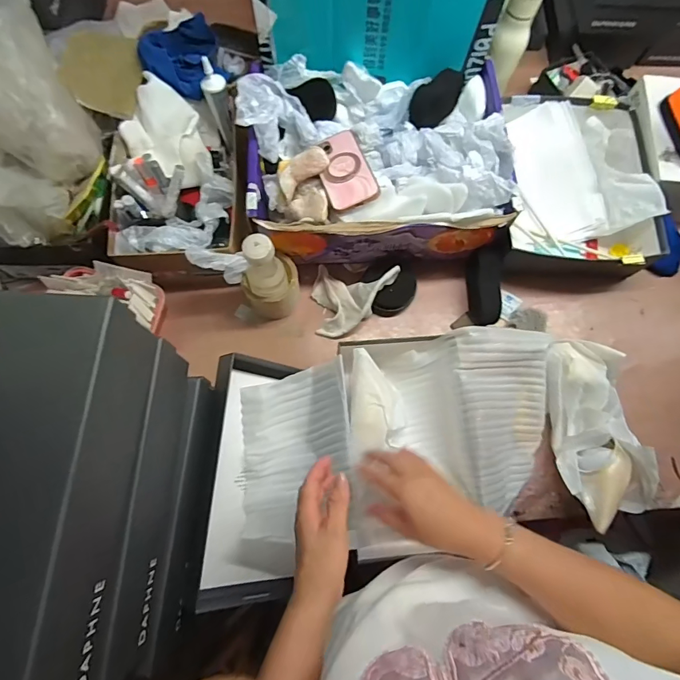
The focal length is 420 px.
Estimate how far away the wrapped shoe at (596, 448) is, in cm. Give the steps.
Edge pixels: (557, 340), (613, 519)
Physical size across the view ≈ 27.9 cm
Apparent size = √((613 − 557)² + (519 − 340)²) = 188 px
Depth = focal length × physical size ÷ apparent size = 420 × 27.9 ÷ 188 = 62.3 cm
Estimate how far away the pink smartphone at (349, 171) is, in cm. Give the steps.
Edge pixels: (330, 136), (359, 206)
Physical size across the view ≈ 11.4 cm
Apparent size = √((359 − 330)² + (206 − 136)²) = 76 px
Depth = focal length × physical size ÷ apparent size = 420 × 11.4 ÷ 76 = 63.0 cm
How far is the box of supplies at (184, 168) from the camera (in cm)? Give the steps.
Edge pixels: (155, 75), (155, 276)
Physical size across the view ≈ 32.7 cm
Apparent size = 276 − 75 = 201 px
Depth = focal length × physical size ÷ apparent size = 420 × 32.7 ÷ 201 = 68.3 cm
